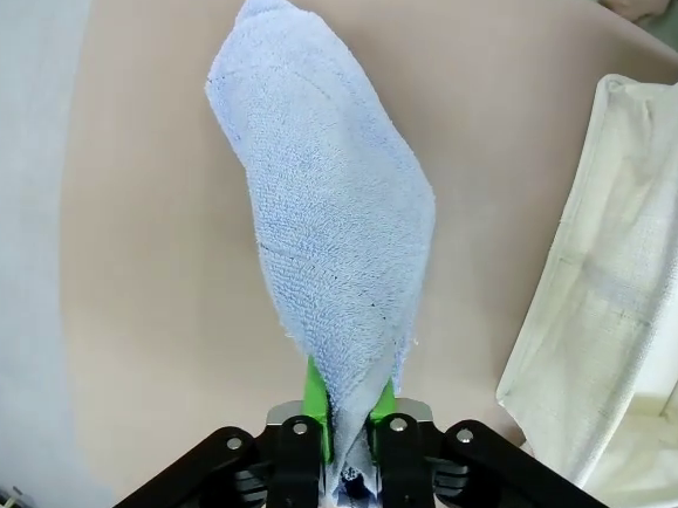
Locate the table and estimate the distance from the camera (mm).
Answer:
[139, 331], 329 mm

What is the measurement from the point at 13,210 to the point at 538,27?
1.507 metres

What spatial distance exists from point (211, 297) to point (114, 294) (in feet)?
0.296

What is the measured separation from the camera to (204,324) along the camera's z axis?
32.2 centimetres

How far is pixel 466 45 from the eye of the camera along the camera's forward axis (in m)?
0.248

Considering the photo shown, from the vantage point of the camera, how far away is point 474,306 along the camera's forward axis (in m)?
0.303

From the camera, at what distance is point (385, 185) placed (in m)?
0.164

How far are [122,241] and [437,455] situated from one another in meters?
0.290

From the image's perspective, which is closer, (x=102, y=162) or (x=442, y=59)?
(x=442, y=59)

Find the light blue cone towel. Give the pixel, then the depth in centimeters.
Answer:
[327, 213], 15.6 centimeters

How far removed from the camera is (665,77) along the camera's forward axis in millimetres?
237

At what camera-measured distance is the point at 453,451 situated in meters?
0.098

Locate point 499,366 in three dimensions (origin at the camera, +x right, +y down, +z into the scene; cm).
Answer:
(13.0, 9.1, 31.8)

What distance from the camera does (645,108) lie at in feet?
0.668

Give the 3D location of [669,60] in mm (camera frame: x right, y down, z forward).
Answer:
(255, -152, 231)

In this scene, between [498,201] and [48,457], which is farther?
[48,457]

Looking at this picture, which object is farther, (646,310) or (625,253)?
(625,253)

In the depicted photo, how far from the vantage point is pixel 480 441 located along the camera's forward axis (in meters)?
0.099

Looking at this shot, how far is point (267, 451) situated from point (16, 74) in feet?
4.835
